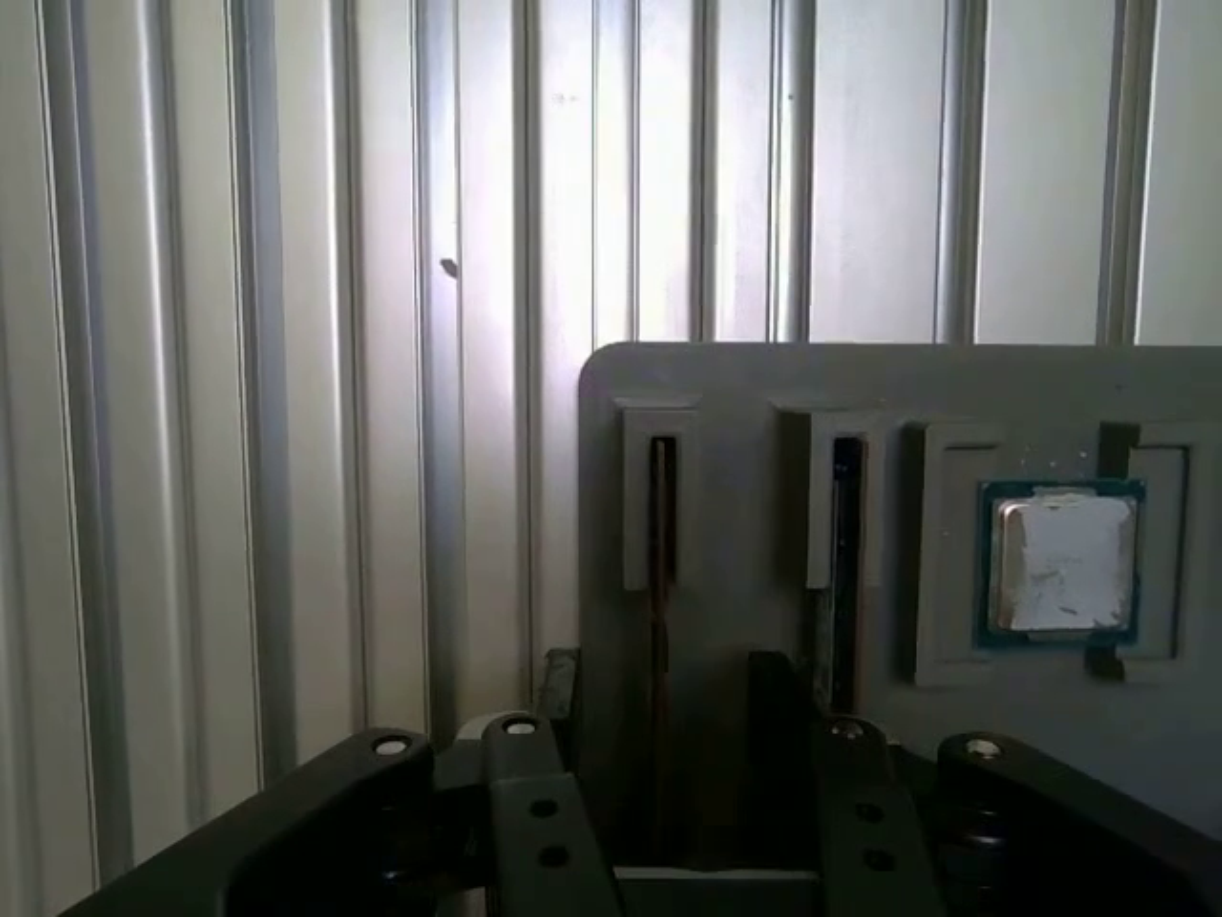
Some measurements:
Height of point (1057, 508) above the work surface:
1.9 cm
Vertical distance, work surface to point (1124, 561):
1.8 cm
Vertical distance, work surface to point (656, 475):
2.7 cm
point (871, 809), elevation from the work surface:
9.2 cm
